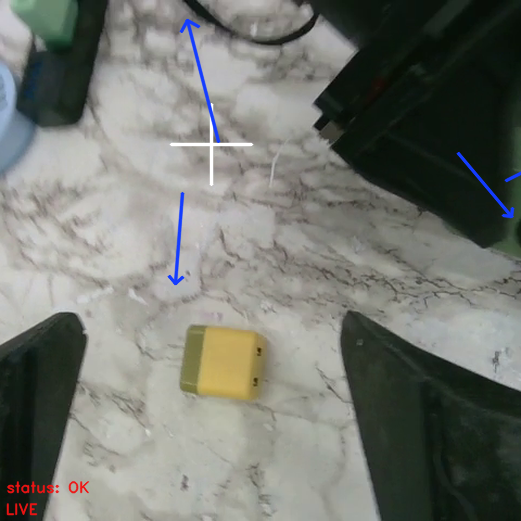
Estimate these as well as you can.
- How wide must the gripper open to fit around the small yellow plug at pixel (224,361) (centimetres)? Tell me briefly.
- Somewhere near 5.0 cm.
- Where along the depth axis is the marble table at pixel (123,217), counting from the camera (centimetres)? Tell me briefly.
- Close to 36.2 cm.
